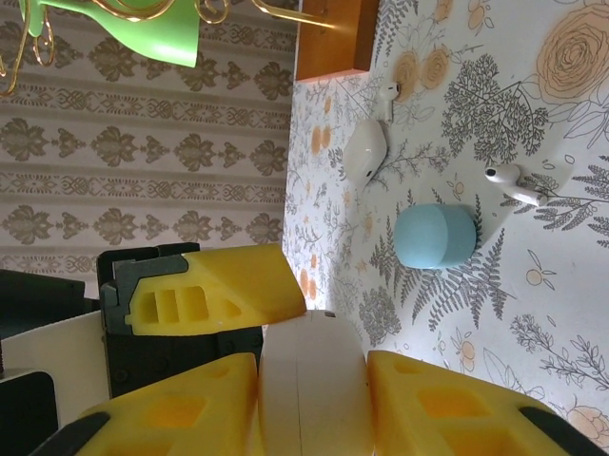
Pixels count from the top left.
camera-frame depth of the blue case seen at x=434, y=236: 217 millimeters
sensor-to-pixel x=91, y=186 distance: 641 millimeters
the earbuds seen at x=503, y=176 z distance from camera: 187 millimeters
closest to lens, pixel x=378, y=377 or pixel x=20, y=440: pixel x=378, y=377
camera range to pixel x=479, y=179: 218 millimeters
